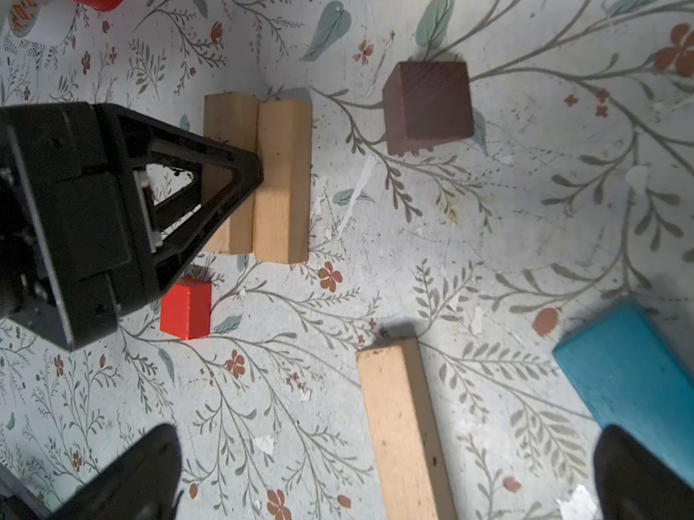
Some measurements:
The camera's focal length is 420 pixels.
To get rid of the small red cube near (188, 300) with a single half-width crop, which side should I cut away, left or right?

left

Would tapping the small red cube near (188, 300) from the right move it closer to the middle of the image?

no

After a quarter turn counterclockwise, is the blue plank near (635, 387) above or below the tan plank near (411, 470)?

above

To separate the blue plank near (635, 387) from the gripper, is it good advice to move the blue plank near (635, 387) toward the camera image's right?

yes

